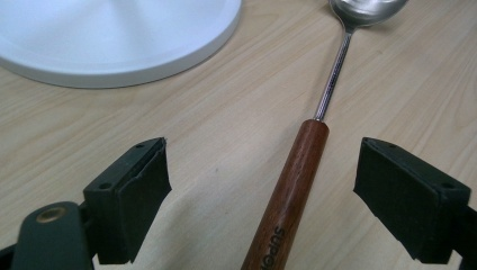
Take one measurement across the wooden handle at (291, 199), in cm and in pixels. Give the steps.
Actual size ≈ 1.6 cm
Opposite edges: (274, 192), (304, 204)
Apparent size = √((304 − 274)² + (204 − 192)²) = 32 px
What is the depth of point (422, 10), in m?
0.249
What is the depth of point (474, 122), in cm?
18.0
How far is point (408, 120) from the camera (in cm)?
17.4
